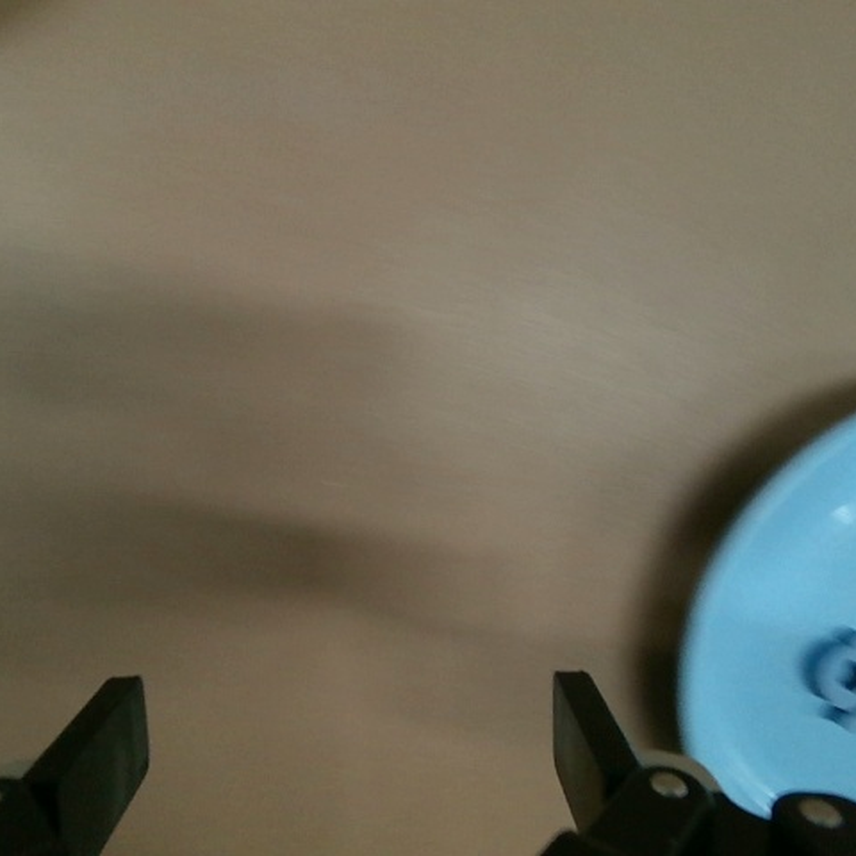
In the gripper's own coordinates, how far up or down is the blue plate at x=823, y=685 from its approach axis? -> Move 3.9 centimeters down.
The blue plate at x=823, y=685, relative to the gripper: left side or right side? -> Easy: right.
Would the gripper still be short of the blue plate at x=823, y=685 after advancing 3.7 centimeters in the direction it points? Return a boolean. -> true
